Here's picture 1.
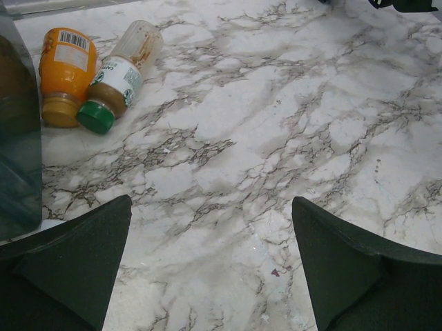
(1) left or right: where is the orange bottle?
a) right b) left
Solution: b) left
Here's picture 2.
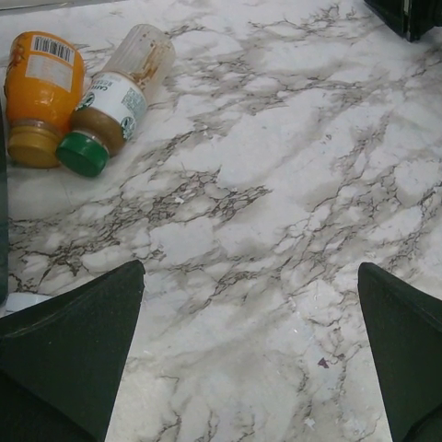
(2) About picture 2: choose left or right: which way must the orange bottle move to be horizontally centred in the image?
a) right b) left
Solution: a) right
